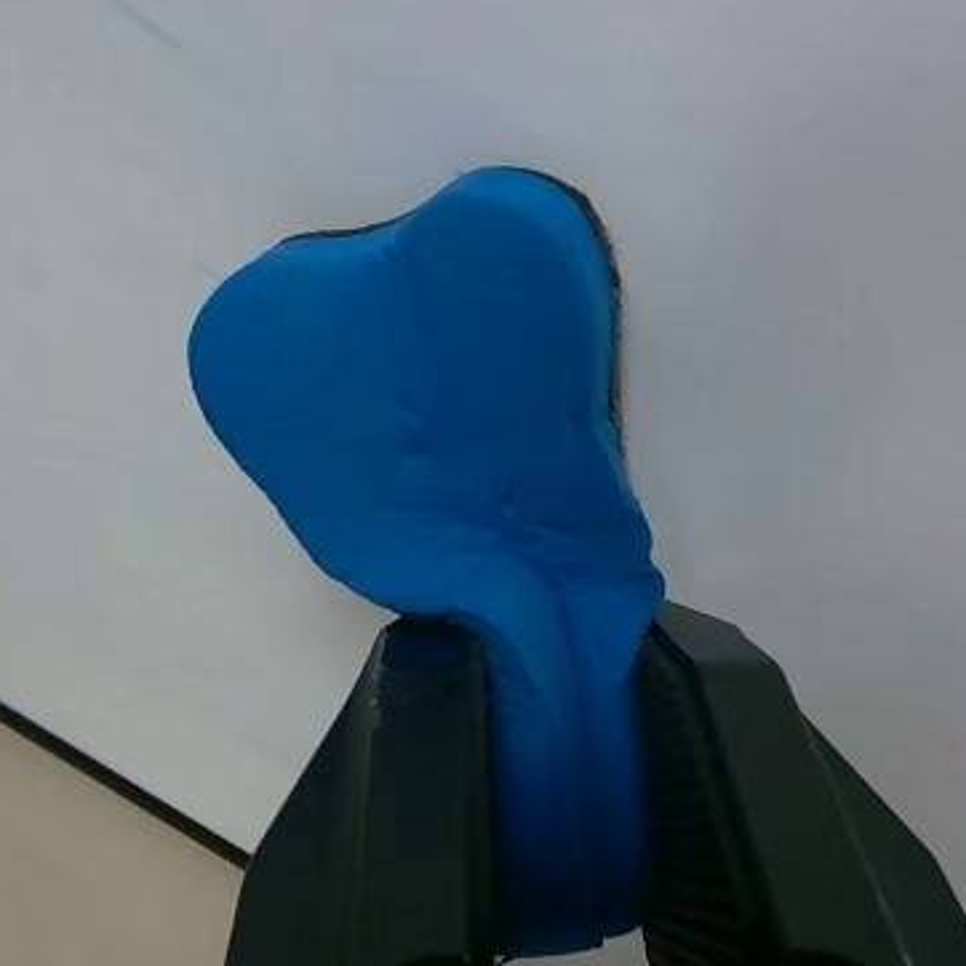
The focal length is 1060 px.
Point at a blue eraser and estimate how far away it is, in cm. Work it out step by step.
Position in the image: (404, 377)
Edge pixels: (368, 228), (626, 929)
Span in pixels = sqrt((626 - 368)^2 + (929 - 228)^2) = 747 px
Real span ≈ 5.9 cm
Distance = focal length * real span / span in pixels = 1060 * 5.9 / 747 = 8.4 cm
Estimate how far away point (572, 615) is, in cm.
8.6
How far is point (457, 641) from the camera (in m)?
0.08
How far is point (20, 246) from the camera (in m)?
0.12
